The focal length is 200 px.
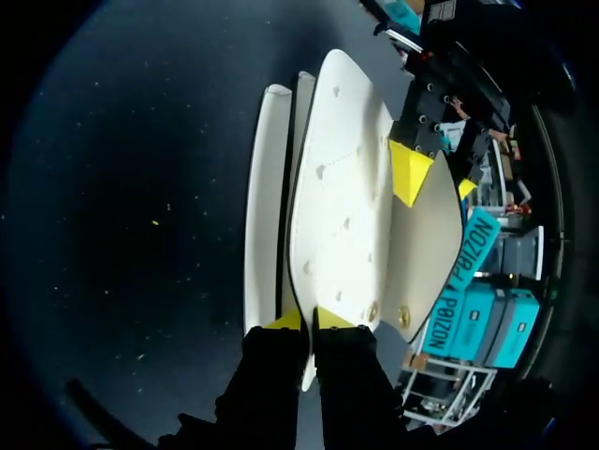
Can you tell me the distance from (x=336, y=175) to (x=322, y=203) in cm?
2.1

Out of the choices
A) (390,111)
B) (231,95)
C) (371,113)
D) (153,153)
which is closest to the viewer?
(153,153)

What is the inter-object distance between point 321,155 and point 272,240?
60 millimetres

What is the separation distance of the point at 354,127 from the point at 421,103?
0.162ft

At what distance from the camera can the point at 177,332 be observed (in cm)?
7.9

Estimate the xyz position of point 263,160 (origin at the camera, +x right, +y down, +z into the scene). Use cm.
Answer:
(-2.9, -4.5, 11.5)

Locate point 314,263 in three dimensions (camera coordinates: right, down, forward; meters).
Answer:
(0.002, 0.017, 0.106)

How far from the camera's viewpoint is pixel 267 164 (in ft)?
0.387

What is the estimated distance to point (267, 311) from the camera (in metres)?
0.120

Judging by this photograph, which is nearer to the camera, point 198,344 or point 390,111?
point 198,344

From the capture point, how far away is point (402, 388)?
2.238 meters

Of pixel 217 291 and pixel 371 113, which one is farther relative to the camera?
pixel 371 113

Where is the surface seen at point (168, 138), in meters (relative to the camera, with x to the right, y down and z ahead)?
(-0.071, -0.048, 0.073)

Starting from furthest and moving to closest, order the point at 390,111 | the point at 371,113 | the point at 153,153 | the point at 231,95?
the point at 390,111, the point at 371,113, the point at 231,95, the point at 153,153

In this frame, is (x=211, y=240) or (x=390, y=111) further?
(x=390, y=111)

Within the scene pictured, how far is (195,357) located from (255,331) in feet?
0.170

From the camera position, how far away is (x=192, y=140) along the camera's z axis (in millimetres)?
83

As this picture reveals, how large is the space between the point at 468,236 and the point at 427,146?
787 mm

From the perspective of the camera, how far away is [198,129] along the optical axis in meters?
0.084

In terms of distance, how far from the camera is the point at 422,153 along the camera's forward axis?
4.45 inches

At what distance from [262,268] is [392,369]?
47.2cm

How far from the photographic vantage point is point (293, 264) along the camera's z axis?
9.3cm

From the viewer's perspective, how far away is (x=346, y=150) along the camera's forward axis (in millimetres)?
115
